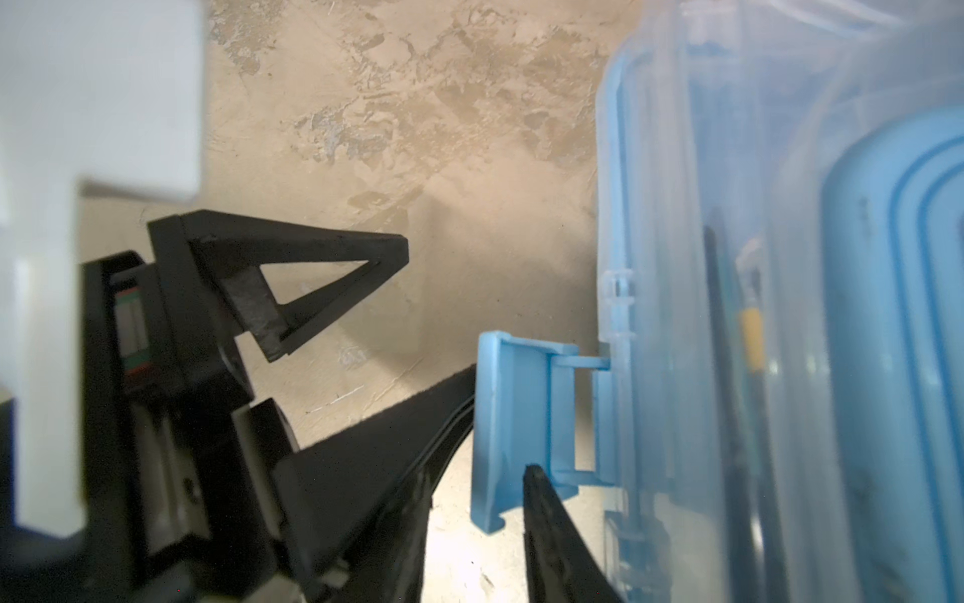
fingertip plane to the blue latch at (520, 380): 2.0 cm.
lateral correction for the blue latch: Right.
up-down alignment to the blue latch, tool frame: Up by 2.0 cm.
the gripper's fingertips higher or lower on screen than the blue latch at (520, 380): Lower.
